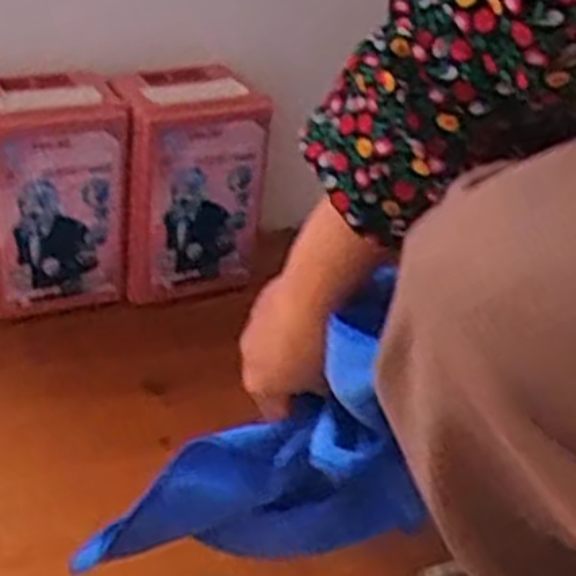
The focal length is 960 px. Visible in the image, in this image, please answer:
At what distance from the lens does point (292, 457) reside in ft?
1.905

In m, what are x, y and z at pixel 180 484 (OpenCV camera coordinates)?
(-0.065, 0.119, 0.589)

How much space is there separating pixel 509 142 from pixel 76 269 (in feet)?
1.962

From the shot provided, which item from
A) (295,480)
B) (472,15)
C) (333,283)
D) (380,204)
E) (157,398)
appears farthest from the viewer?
(157,398)

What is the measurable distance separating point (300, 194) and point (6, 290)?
0.401m

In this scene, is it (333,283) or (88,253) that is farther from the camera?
(88,253)

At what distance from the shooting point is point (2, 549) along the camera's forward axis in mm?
718

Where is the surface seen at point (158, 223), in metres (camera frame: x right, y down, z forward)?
(-0.123, -0.061, 0.908)

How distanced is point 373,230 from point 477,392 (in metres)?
0.121

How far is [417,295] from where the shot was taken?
1.206ft

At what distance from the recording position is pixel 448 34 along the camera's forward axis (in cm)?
40.0

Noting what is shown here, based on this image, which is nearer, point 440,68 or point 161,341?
point 440,68

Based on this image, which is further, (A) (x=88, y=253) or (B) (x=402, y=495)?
(A) (x=88, y=253)

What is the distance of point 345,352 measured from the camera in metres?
0.486

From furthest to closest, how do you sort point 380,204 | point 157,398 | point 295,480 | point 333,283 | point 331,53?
point 331,53
point 157,398
point 295,480
point 333,283
point 380,204

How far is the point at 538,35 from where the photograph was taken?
346 millimetres

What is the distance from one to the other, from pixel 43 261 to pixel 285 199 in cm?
34.8

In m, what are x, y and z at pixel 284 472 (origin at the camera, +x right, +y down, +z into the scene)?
(-0.003, 0.110, 0.587)

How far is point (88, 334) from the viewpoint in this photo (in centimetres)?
93.3

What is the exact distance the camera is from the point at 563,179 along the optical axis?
349 mm

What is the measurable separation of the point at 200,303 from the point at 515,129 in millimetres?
612

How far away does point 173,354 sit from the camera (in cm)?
93.6

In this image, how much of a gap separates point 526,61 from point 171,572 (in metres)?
0.490
